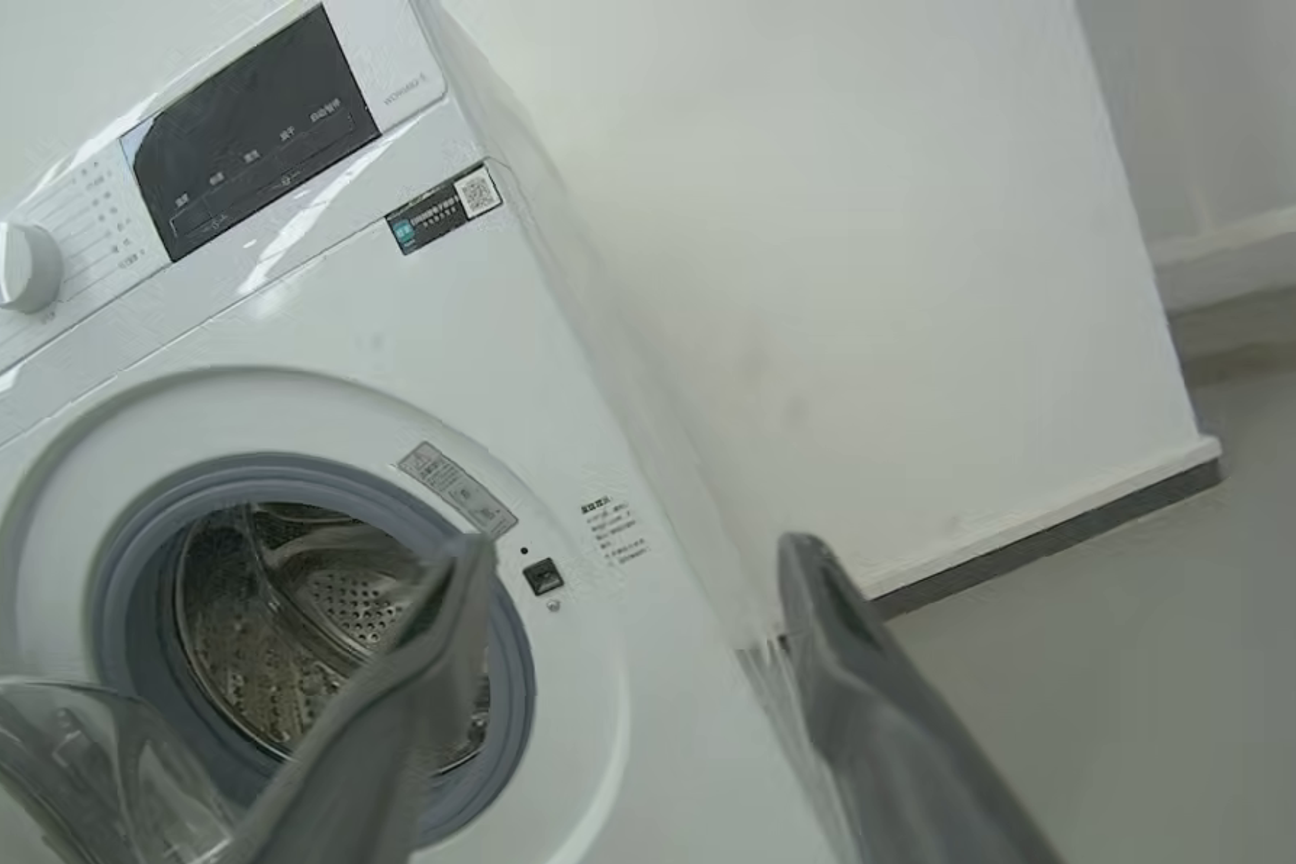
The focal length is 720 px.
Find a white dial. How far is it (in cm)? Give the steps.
Position in the image: (25, 255)
Opposite edges: (21, 310), (29, 225)
Size in the image = √((29 − 21)² + (310 − 225)²) = 85 px
True size ≈ 5.3 cm
Distance = focal length × true size ÷ size in the image = 720 × 5.3 ÷ 85 = 44.9 cm
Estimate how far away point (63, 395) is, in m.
0.471
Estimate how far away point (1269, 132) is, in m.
1.091
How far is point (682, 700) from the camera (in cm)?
50.8
